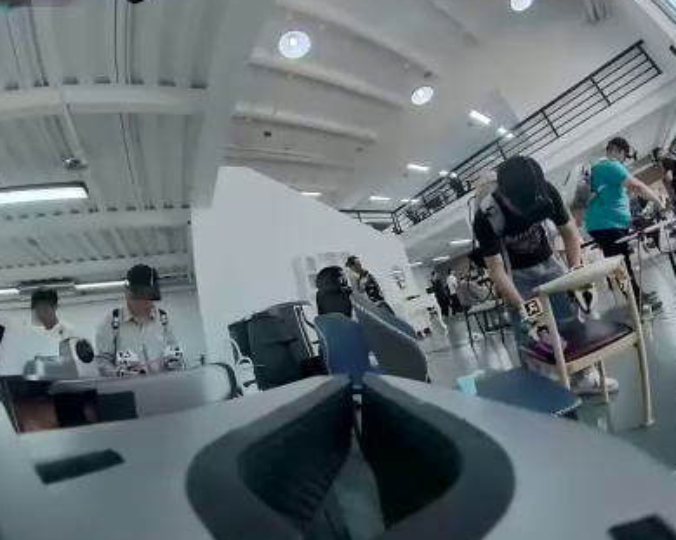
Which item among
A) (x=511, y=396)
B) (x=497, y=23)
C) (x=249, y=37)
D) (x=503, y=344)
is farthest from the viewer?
(x=497, y=23)

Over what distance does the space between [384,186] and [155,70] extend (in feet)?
26.10

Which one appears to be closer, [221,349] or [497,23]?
[221,349]

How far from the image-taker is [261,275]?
11.079 feet

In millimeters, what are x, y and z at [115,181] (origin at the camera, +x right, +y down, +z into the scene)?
(-2308, -867, 2174)

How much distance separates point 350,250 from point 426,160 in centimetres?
502.4

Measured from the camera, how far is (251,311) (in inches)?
120.88

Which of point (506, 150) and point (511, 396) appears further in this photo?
point (506, 150)

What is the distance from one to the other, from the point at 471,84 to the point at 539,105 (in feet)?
5.89

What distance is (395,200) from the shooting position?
365.30 inches

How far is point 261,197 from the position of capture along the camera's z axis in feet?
12.85

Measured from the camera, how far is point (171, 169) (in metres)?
2.32

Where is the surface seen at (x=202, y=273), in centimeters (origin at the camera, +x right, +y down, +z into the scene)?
(-150.4, 5.3, 276.1)

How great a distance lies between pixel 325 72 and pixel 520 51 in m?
4.31

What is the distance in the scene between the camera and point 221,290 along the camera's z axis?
2880mm

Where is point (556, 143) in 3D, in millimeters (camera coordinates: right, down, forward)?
(4088, -2320, 3660)

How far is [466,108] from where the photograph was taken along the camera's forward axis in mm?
5406

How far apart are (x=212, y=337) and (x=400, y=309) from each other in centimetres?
297.5

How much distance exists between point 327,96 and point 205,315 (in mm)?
5635

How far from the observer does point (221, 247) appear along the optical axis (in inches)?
120.91

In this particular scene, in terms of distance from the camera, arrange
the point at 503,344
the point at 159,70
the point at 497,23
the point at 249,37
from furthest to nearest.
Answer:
the point at 497,23
the point at 503,344
the point at 159,70
the point at 249,37

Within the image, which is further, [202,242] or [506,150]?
[506,150]

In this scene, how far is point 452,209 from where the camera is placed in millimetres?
5726
